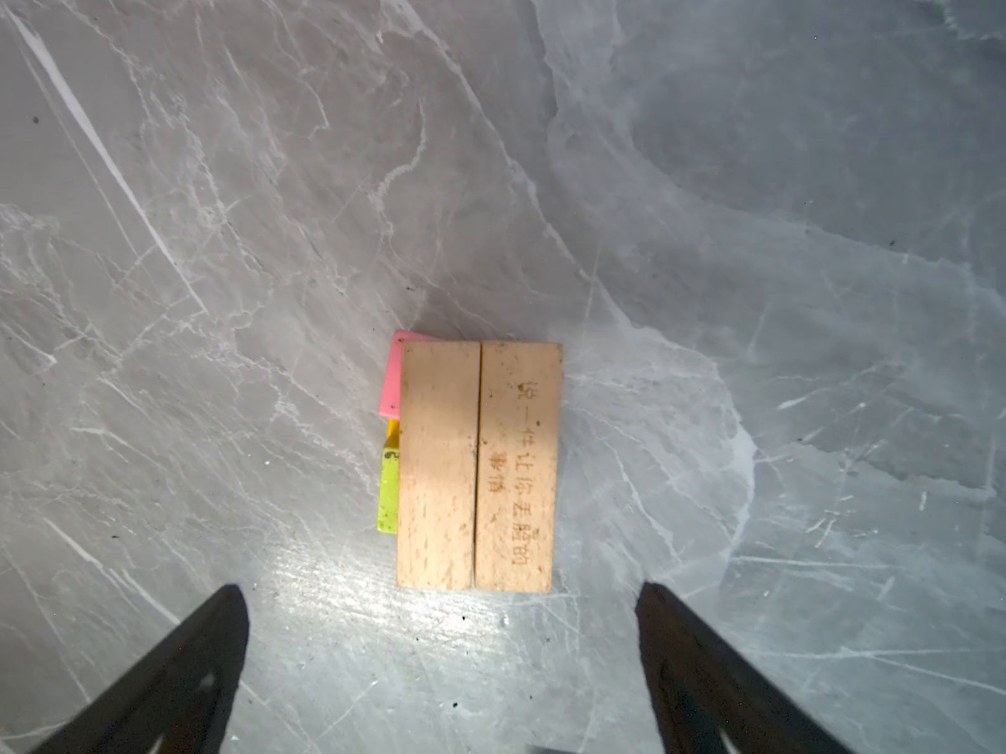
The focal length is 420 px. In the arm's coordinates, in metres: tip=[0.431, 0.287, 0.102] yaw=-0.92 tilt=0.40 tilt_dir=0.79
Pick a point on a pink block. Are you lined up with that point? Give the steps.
Pink block: pixel (390, 396)
Where the gripper would land: (444, 526)
Gap right in the image ~ -0.019 m
Gap up in the image ~ 0.037 m
Image right, in the arm's axes = (cos(yaw), sin(yaw)) = (cos(-0.92), sin(-0.92)) = (0.606, -0.796)
Image up, in the arm's axes = (-sin(yaw), cos(yaw)) = (0.796, 0.606)
Move = gap right * image right + gap up * image up = -0.019 * (0.606, -0.796) + 0.037 * (0.796, 0.606) = (0.018, 0.038) m
Target = tip + move = (0.431, 0.287) + (0.018, 0.038) = (0.449, 0.325) m
Distance to move = sqrt(0.018**2 + 0.038**2) = 0.042 m
Lined up (within 0.02 m)? 0.042 >= 0.02, so no
